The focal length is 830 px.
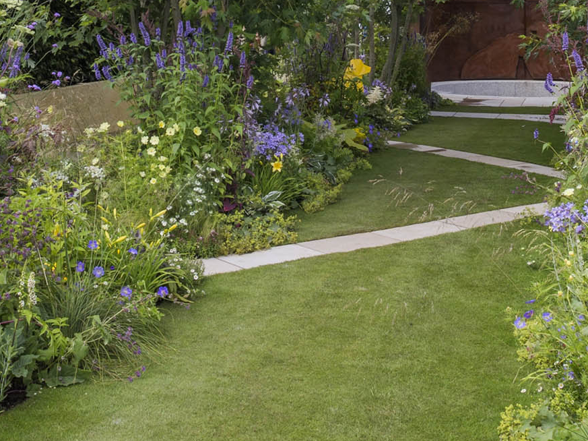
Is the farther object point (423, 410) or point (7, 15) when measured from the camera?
point (7, 15)

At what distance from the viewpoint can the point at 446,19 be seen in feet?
63.4

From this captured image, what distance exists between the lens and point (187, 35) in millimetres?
6680

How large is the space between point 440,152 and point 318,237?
423cm

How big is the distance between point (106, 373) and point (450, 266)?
2359 mm

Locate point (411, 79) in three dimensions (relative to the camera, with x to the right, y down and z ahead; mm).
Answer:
(2041, -2452, 14191)

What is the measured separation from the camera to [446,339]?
163 inches

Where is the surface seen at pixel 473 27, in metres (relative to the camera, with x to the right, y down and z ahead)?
(4.29, -4.60, 19.33)

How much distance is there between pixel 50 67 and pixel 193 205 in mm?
3171

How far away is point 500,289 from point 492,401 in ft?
4.71

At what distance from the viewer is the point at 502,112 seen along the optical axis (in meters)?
14.8

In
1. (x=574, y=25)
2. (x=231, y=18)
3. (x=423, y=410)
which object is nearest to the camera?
(x=423, y=410)

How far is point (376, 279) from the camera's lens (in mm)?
5075

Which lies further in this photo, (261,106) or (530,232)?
(261,106)

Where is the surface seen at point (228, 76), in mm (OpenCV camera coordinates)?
(-501, -1125, 6490)

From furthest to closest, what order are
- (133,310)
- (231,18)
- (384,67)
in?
(384,67) → (231,18) → (133,310)

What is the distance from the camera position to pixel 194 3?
6411mm

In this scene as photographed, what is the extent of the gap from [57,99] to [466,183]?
12.6 ft

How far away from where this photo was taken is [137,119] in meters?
6.44

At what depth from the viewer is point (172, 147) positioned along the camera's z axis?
19.2ft

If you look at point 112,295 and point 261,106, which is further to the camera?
point 261,106

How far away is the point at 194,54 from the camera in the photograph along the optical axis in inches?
246

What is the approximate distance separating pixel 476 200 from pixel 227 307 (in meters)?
3.22
